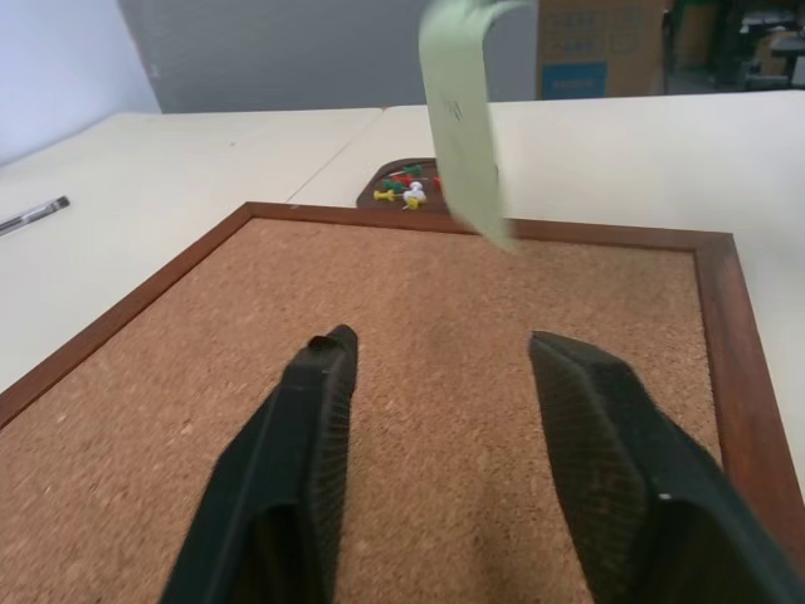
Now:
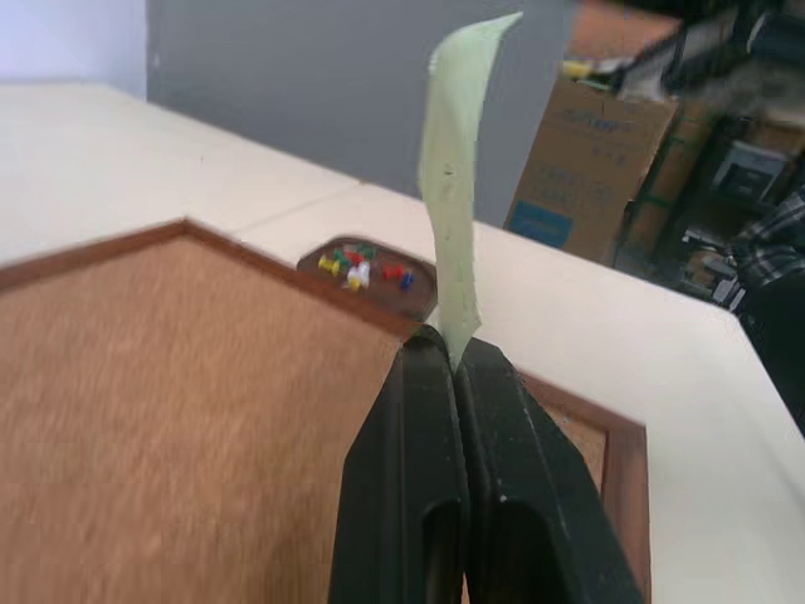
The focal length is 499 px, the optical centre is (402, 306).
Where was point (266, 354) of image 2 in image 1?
[361, 286]
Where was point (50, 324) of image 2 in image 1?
[187, 321]
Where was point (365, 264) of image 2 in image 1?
[416, 182]
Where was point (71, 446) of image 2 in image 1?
[246, 400]
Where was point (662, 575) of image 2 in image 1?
[775, 355]
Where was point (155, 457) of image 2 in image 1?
hidden
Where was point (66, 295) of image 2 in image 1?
[186, 296]
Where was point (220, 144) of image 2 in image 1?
[243, 125]
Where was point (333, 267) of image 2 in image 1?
[388, 194]
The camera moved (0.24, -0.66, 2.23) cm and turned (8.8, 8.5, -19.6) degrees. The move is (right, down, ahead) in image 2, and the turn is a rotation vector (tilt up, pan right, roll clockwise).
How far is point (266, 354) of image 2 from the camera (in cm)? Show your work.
Same point in image 1: (361, 286)
Lens distortion: small
Without the rotation = (361, 286) rotated by (-8.8, -8.5, 19.6) degrees = (282, 336)
Disparity in y = 336 - 354 = -18 px
Pixels from centre = 336 - 306 = 30 px
Depth = (focal length * move down - pixels from centre * move ahead) / disparity = (499 * (-0.66) - 30 * 2.23) / (-18) = (-329.34 - 66.9) / (-18) = -396.24 / (-18) = 22.0 cm
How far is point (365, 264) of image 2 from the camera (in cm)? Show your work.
Same point in image 1: (416, 182)
Lens distortion: small
Without the rotation = (416, 182) rotated by (-8.8, -8.5, 19.6) degrees = (371, 259)
Disparity in x = 371 - 365 = 6 px, too small to triangulate
Depth ≈ 32.3 cm
